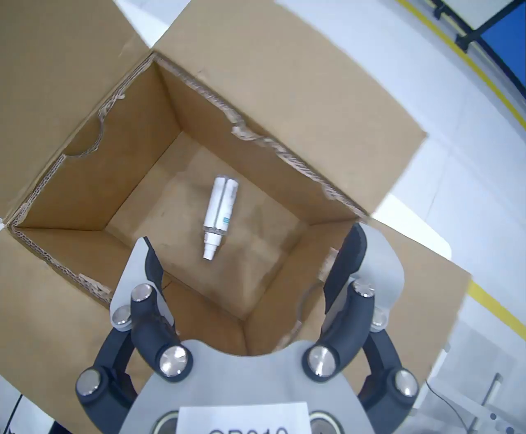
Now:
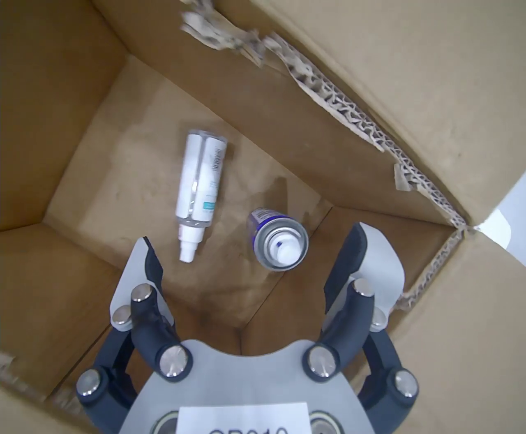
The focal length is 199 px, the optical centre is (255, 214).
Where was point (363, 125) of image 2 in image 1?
[306, 170]
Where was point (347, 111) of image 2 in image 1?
[300, 165]
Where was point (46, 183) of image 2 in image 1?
[119, 203]
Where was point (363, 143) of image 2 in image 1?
[307, 178]
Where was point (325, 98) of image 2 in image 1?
[290, 160]
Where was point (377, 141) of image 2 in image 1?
[312, 177]
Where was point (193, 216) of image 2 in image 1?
[216, 226]
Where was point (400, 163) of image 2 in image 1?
[324, 186]
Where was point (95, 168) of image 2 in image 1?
[150, 196]
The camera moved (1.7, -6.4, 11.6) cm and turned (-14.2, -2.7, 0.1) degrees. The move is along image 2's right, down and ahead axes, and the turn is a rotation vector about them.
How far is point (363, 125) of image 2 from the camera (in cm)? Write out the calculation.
Same point in image 1: (306, 170)
Lens distortion: small
Corrected for the turn = (306, 170) rotated by (14.2, 2.7, -0.1) degrees = (321, 113)
Disparity in x = 321 − 363 = -42 px
Pixels from centre = 321 − 255 = 66 px
Depth = (focal length × move right − pixels from centre × move ahead) ÷ disparity = (199 × 1.7 − 66 × 11.6) ÷ (-42) = (338.3 − 765.6) ÷ (-42) = -427.3 ÷ (-42) = 10.2 cm
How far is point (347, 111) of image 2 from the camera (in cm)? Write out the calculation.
Same point in image 1: (300, 165)
Lens distortion: too large to triangulate
Estimated depth ≈ 9.2 cm
